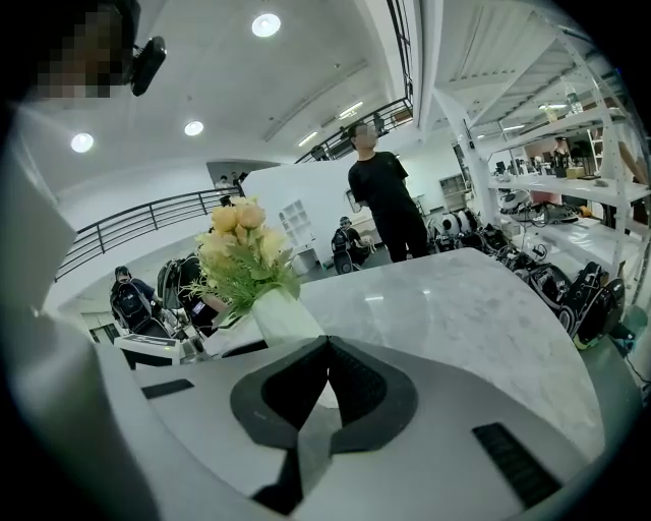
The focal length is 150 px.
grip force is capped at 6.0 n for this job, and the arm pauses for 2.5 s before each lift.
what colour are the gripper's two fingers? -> black or dark grey
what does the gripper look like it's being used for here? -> it seems to be handling or reaching for a white vase of flowers on a table.
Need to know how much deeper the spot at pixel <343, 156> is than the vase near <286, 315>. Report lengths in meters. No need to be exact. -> 4.5
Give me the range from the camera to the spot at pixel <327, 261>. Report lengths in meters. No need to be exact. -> 3.9
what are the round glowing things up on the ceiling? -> they're ceiling lights.
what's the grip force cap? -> 6.0 n
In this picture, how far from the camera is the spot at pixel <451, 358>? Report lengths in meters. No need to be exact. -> 0.2
